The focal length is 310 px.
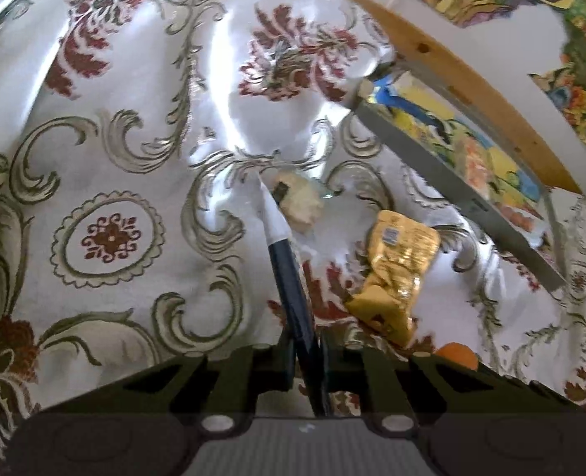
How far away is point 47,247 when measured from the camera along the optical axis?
131 mm

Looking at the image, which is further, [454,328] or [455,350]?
[454,328]

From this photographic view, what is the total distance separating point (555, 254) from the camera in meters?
0.326

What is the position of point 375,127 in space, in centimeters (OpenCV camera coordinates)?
(8.4, -11.5, 29.4)

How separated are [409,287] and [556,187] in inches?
18.55

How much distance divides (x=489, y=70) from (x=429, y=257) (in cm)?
48.7

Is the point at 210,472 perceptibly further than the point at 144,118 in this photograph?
No

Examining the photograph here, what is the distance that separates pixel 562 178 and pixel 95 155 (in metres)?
0.745

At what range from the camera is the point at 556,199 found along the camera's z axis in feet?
1.314

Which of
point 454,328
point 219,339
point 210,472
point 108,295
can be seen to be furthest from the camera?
point 454,328

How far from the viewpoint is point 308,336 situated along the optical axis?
4.50 inches

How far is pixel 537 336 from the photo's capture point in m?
0.275

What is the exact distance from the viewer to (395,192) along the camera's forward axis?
0.247 meters

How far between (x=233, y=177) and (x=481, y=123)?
45.1cm

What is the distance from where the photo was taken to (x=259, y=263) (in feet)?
0.678

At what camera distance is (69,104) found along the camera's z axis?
15.8 cm

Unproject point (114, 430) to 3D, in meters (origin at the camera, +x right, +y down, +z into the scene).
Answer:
(-0.040, 0.041, 0.049)
